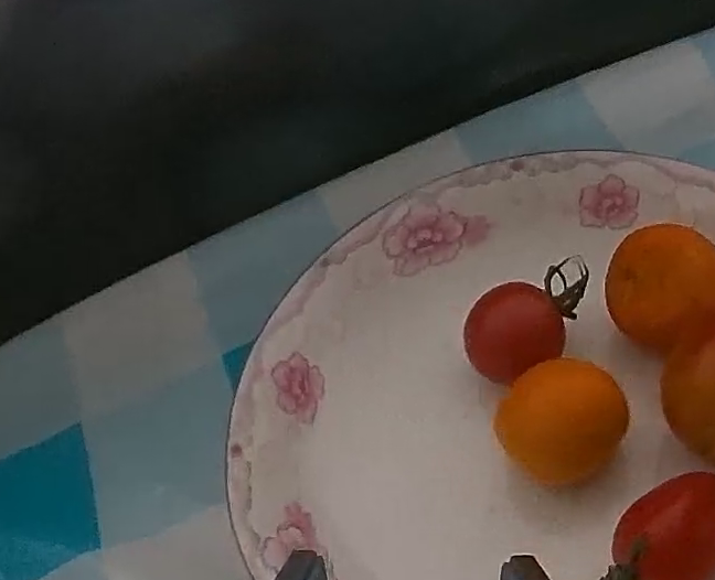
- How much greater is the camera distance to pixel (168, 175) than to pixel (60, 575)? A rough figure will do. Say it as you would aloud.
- five centimetres
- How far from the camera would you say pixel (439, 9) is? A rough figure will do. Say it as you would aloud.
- twenty-eight centimetres
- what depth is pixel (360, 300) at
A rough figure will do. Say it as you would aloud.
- twenty-five centimetres
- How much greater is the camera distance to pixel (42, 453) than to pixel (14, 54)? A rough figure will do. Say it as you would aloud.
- four centimetres
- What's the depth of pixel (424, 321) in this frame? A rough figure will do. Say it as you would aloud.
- twenty-five centimetres
